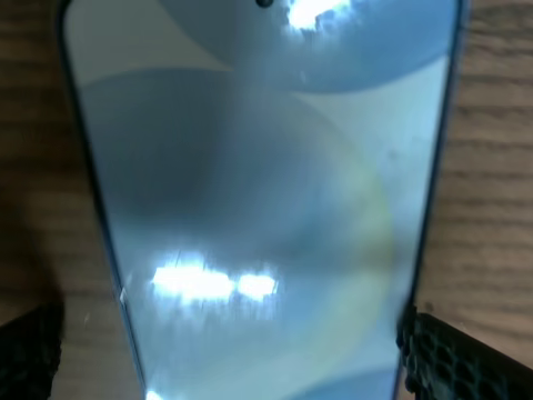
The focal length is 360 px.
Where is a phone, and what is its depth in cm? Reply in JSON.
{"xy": [262, 105], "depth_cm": 7.8}
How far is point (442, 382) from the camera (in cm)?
8.2
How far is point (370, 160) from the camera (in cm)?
8.5
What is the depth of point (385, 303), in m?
0.101
